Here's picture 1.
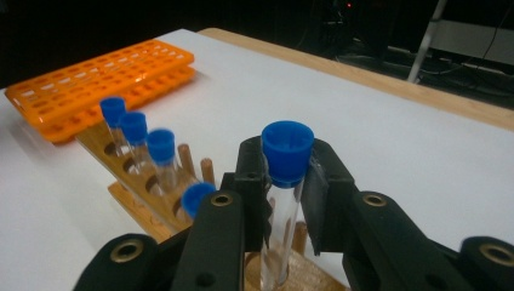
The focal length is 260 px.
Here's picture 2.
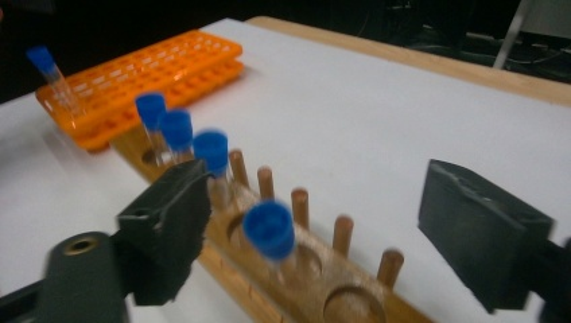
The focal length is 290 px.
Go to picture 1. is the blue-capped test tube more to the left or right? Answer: left
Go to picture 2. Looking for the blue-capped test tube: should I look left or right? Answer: left
